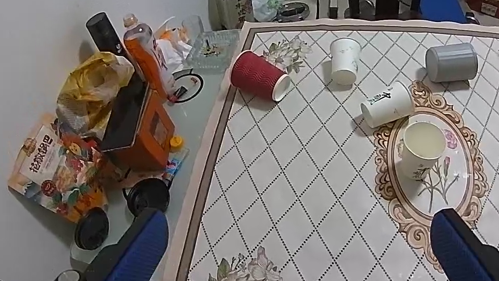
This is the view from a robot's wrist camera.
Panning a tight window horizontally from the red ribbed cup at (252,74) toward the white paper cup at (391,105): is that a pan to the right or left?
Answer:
right
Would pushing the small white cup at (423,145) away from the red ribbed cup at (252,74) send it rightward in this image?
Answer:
yes
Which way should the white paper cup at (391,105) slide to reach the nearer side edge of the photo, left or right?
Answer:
right
